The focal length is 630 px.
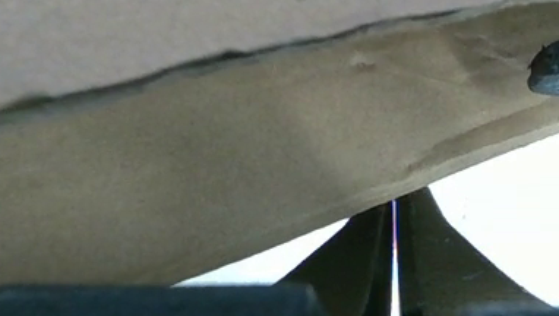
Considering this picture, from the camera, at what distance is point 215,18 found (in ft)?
0.232

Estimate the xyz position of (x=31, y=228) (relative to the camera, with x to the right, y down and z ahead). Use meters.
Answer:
(-0.030, 0.008, 0.085)

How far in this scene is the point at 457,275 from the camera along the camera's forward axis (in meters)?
0.084

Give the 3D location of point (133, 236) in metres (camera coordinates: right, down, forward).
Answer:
(-0.018, 0.010, 0.089)

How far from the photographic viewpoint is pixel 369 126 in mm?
95

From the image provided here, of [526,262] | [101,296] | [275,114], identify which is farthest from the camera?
[526,262]

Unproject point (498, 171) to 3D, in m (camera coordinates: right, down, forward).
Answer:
(0.116, 0.008, 0.324)

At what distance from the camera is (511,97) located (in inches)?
4.12

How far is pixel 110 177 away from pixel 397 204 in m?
0.054

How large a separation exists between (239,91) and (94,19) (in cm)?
2.2

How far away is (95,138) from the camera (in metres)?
0.084

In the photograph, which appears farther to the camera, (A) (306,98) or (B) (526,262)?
(B) (526,262)

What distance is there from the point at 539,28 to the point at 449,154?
2.6 centimetres

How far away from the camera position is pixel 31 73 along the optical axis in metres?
0.065

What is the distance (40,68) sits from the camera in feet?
0.216

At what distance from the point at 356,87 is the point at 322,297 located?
0.099 ft

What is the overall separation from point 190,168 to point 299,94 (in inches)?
0.69

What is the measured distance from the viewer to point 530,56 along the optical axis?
4.01 inches

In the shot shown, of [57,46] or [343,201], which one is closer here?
[57,46]

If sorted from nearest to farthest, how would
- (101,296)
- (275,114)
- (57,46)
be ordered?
(101,296)
(57,46)
(275,114)

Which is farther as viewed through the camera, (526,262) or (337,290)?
(526,262)

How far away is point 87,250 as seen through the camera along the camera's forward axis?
0.287 feet
